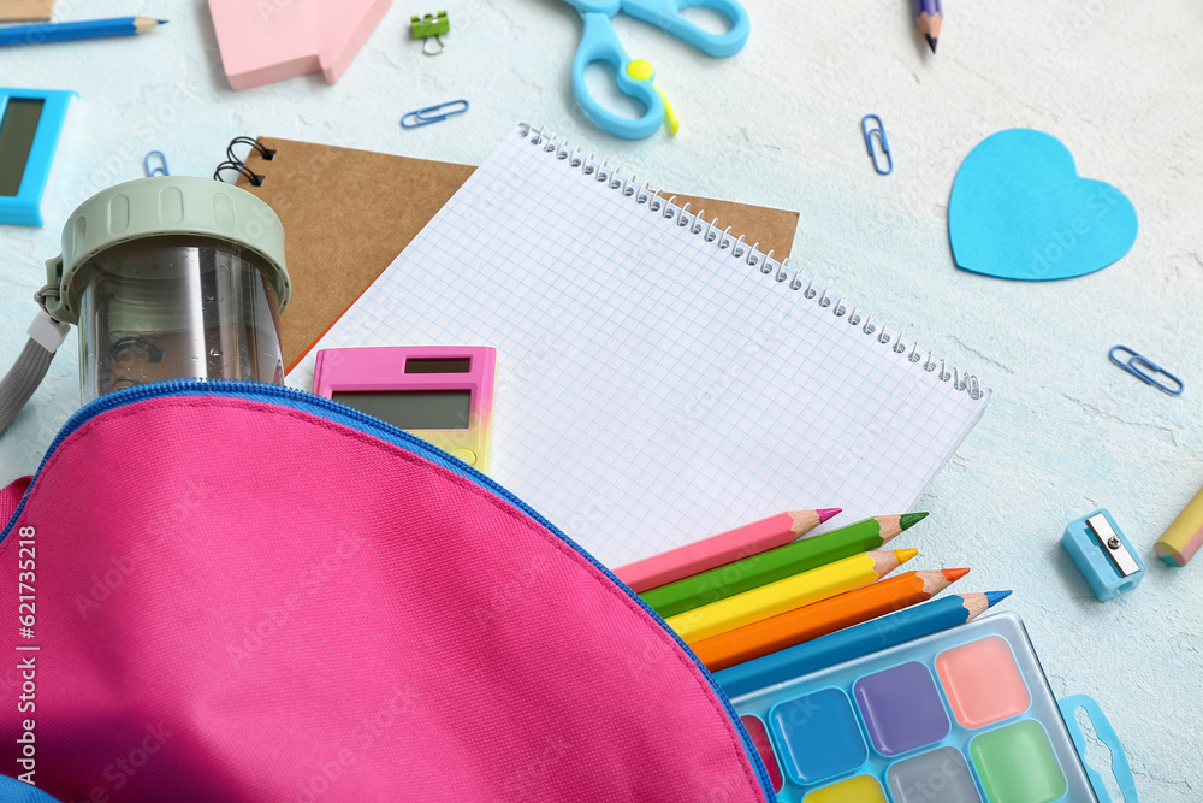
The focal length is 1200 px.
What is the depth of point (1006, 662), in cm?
29.6
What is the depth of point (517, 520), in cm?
25.8
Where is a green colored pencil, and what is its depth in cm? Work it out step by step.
Position in the image: (776, 564)
Edges: (649, 604), (925, 515)
Size in the image = √((925 − 649)² + (604 − 515)²) = 290 px
True size ≈ 7.5 cm
Distance from the camera = focal length × true size / size in the image = 1200 × 7.5 / 290 = 31.0 cm
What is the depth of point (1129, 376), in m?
0.370
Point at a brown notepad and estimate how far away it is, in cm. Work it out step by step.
Position in the image: (383, 219)
Edges: (238, 186), (796, 214)
Size in the image = √((796 − 238)² + (214 − 186)²) = 559 px
True size ≈ 17.6 cm
Distance from the camera = focal length × true size / size in the image = 1200 × 17.6 / 559 = 37.8 cm
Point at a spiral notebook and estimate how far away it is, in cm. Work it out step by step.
Position in the image: (658, 361)
Edges: (398, 260), (937, 467)
Size in the image = √((937 − 398)² + (467 − 260)²) = 577 px
True size ≈ 16.7 cm
Distance from the camera = focal length × true size / size in the image = 1200 × 16.7 / 577 = 34.7 cm
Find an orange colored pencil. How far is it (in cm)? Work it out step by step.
Position in the image: (822, 616)
Edges: (699, 657), (966, 571)
Size in the image = √((966 − 699)² + (657 − 571)²) = 281 px
True size ≈ 7.0 cm
Distance from the camera = focal length × true size / size in the image = 1200 × 7.0 / 281 = 29.9 cm
